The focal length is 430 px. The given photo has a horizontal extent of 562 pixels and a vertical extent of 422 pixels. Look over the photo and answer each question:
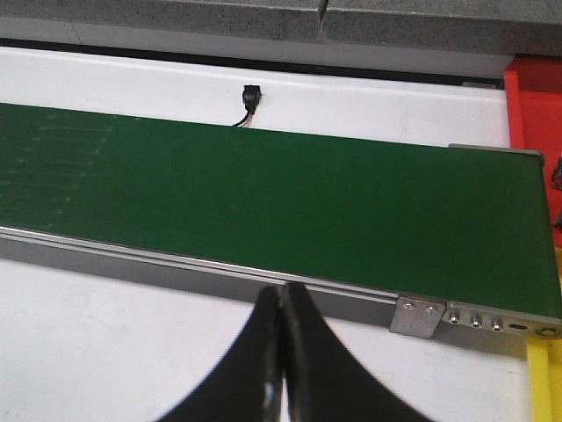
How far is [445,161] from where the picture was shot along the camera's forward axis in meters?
0.380

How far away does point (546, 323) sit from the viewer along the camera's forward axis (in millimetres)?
293

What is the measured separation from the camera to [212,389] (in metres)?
0.068

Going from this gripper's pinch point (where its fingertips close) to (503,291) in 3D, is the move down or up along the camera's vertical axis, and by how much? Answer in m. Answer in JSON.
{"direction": "down", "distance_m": 0.032}

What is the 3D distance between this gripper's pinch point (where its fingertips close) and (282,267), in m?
0.219

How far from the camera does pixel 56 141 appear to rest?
1.453 ft

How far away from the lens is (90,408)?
354mm

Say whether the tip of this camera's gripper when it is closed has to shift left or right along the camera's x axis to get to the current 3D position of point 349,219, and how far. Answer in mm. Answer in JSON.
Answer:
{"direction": "right", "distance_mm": 55}

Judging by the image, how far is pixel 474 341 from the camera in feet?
1.166

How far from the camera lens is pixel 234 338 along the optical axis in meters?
0.377

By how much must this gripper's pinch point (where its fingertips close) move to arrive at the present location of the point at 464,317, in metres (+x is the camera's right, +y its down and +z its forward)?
(0.128, 0.050, 0.191)

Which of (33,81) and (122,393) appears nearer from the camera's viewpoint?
(122,393)

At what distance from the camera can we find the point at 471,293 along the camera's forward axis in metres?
0.309

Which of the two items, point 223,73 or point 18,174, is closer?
point 18,174

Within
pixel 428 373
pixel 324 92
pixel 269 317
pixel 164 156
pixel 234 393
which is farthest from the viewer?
pixel 324 92

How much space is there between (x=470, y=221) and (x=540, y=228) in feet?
0.166

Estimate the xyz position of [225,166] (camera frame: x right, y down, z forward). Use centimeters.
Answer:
(-4.9, -3.2, 40.1)

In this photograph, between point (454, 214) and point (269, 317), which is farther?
point (454, 214)

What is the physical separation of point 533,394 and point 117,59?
62.6 centimetres

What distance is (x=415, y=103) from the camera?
1.721ft

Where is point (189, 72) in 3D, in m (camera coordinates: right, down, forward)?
(-0.123, -0.177, 0.600)

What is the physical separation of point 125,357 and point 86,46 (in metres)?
0.482

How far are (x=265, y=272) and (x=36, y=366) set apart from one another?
22.3 centimetres

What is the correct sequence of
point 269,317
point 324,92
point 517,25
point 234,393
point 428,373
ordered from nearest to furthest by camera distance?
point 234,393
point 269,317
point 428,373
point 517,25
point 324,92

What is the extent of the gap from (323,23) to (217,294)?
328 mm

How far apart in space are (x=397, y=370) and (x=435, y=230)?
116 mm

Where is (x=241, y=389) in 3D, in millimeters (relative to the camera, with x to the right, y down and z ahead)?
(-6, 30, 68)
